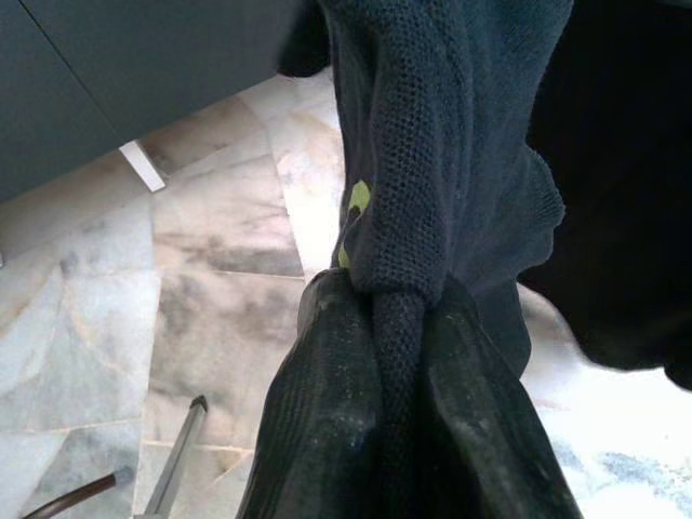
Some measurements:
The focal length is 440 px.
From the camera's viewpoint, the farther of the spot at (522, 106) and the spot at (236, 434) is the spot at (236, 434).
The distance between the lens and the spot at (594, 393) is 0.72m.
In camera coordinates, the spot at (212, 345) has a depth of 0.83m.
